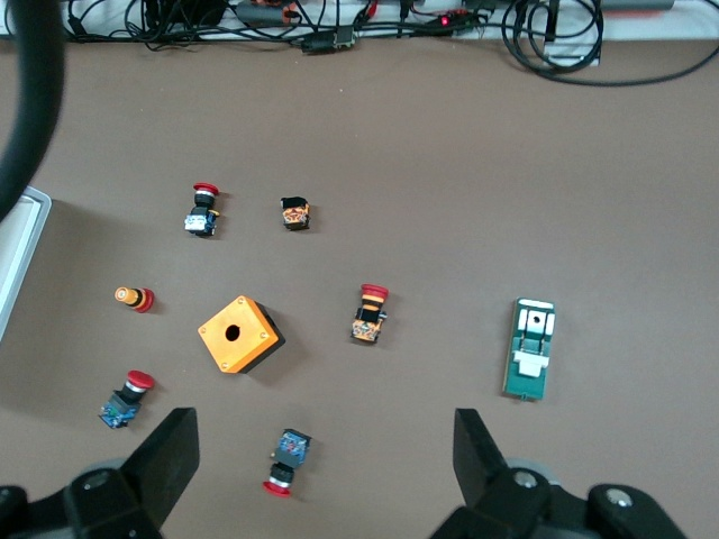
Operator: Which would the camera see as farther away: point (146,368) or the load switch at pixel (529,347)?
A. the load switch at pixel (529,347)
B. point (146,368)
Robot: B
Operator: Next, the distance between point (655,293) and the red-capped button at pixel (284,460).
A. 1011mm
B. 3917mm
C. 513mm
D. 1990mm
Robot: C
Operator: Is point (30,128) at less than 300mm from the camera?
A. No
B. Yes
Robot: B
